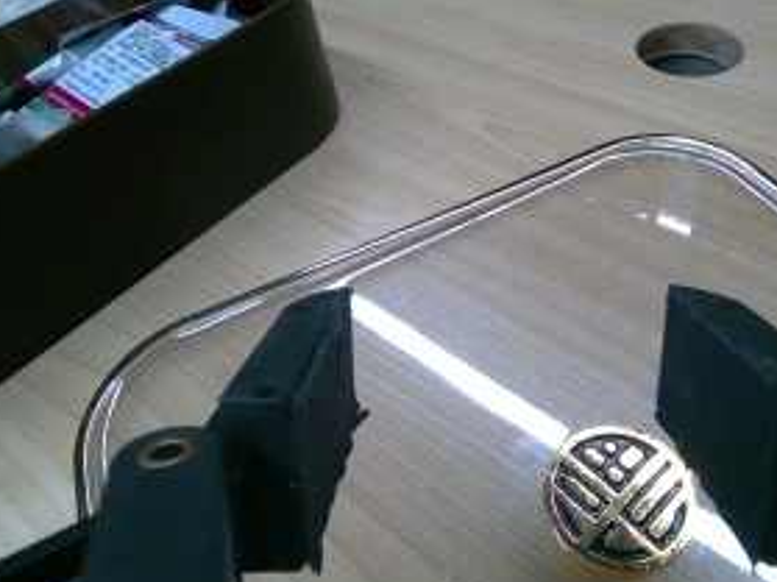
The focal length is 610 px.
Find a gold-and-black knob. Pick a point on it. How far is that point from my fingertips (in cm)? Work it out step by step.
Where the fingertips would meet: pixel (503, 321), depth ≈ 11.2 cm
Gold-and-black knob: pixel (619, 497), depth ≈ 13.0 cm
Forward = object depth − fingertip depth = 13.0 − 11.2 = 1.8 cm
Right of the fingertips ≈ 2.7 cm
Down from the fingertips ≈ 3.9 cm
Distance = √(forward² + right² + down²) = √(1.8² + 2.7² + 3.9²) = 5.1 cm
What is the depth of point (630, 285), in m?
0.206
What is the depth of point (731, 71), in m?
0.279
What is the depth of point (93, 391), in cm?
20.0
